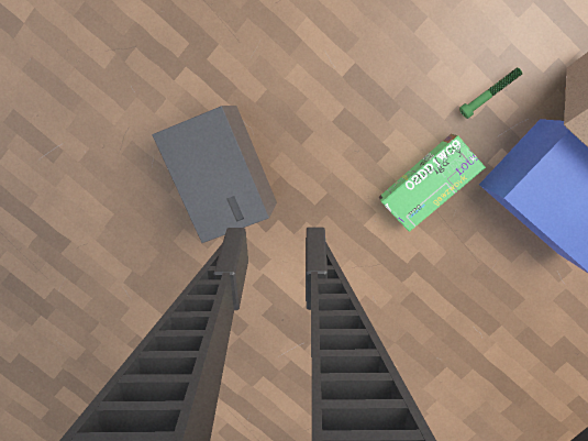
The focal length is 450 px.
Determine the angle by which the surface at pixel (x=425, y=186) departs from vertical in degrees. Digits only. 90
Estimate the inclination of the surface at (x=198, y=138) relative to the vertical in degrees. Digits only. 90
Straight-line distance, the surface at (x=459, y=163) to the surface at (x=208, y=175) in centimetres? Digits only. 15.6
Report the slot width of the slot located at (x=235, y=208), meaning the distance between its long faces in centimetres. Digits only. 0.5
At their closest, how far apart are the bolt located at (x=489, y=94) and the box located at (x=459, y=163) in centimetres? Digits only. 1.3
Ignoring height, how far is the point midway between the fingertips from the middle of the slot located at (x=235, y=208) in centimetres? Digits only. 4.6
